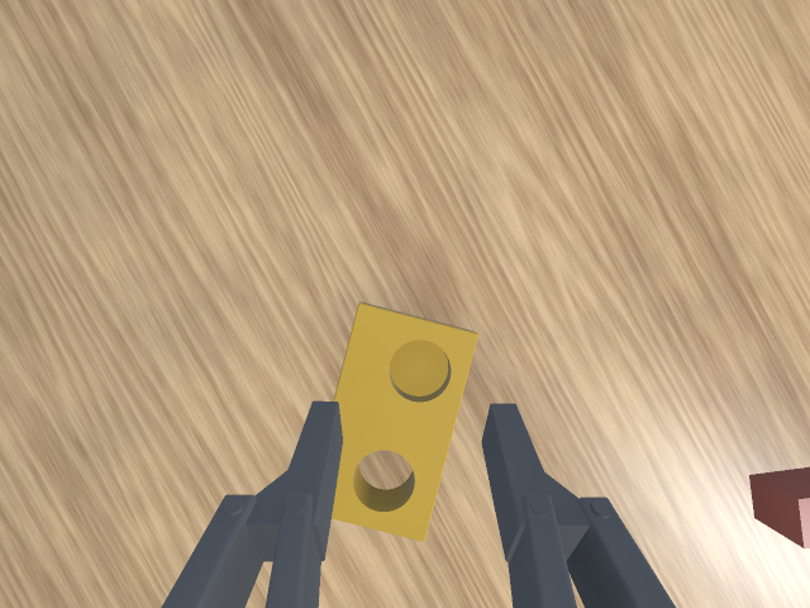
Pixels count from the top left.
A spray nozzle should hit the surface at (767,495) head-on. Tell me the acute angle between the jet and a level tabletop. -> 0°
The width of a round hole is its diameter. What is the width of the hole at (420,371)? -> 2.5cm
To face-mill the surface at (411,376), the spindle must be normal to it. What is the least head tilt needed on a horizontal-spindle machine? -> 90°
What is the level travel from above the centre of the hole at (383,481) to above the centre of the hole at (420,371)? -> 4.7cm
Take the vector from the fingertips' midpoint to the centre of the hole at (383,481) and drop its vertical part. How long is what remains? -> 3.3cm
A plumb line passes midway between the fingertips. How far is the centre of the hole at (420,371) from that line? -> 1.4cm
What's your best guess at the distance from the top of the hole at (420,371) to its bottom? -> 0.9cm
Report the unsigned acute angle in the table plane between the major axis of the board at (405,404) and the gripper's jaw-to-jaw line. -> 76°
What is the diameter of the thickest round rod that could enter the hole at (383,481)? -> 2.5cm
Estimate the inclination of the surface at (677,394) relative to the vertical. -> 90°
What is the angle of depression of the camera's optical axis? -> 90°
